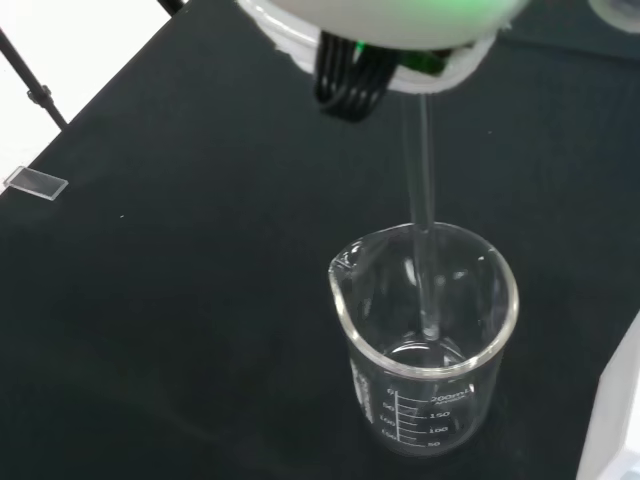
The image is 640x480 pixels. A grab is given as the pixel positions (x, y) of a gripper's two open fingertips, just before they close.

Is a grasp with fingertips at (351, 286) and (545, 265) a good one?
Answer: No

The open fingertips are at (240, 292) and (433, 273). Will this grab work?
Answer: No

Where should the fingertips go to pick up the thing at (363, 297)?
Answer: [[312, 323], [533, 335]]

